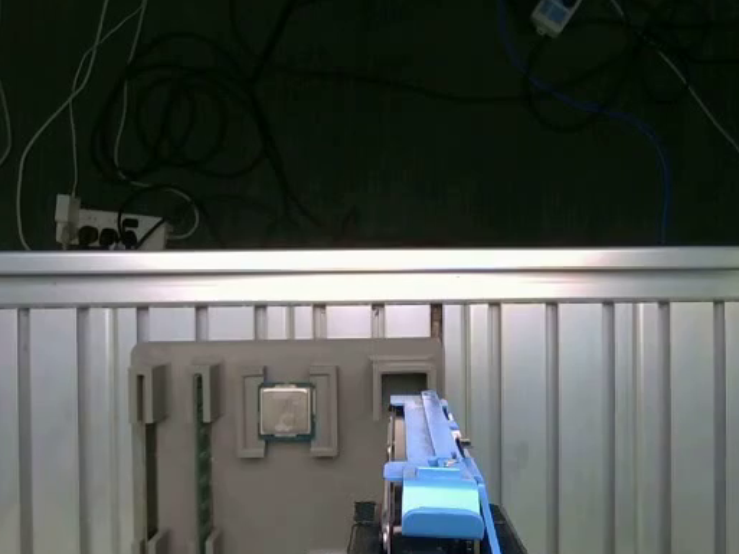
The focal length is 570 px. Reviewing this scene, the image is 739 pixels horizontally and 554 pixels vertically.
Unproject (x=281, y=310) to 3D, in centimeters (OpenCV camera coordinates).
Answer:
(-5.9, 2.3, 39.1)

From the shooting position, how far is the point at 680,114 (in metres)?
1.208

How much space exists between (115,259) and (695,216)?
3.940 ft

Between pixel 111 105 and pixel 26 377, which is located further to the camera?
pixel 111 105

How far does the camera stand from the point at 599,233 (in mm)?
1207

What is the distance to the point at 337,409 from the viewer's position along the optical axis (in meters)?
0.375

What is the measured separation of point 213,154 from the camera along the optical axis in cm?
124.2

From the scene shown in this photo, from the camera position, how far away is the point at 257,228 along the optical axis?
1233 mm

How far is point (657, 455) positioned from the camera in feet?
1.246

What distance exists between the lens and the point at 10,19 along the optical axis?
1.277m

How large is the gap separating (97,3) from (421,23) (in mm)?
693

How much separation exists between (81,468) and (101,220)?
958mm

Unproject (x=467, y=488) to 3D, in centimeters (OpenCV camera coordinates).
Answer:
(2.3, 5.0, 13.0)

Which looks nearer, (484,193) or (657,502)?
(657,502)

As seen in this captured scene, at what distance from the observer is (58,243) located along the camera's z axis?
125.0cm

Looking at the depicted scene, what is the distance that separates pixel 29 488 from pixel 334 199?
0.906 m

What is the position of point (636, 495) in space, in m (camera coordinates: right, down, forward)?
(0.186, 0.153, 0.379)

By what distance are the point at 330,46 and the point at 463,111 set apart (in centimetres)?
31.2

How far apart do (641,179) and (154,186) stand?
1046 mm

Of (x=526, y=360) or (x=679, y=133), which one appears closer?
(x=526, y=360)

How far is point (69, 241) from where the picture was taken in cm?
122.2
